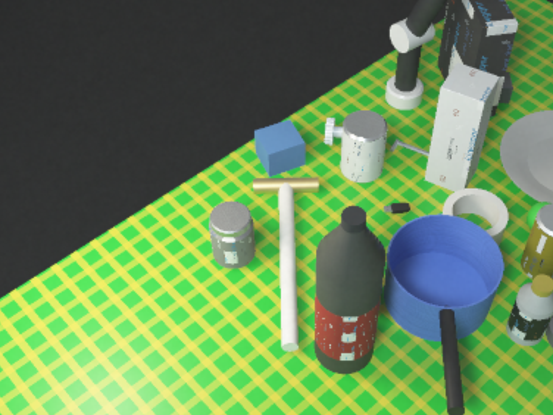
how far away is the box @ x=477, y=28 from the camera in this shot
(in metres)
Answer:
Maybe 1.35 m.
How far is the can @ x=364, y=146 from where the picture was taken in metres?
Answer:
1.32 m from the camera.
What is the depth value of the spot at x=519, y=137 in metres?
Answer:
Approximately 1.44 m.
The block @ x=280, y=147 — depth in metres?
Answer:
It's about 1.37 m away.
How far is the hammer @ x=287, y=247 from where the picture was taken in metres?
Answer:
1.28 m or so.
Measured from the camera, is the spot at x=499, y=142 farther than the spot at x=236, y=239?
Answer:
yes
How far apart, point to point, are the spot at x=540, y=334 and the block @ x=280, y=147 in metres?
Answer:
That's roughly 0.52 m.
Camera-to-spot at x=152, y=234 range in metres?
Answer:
The depth is 1.33 m.
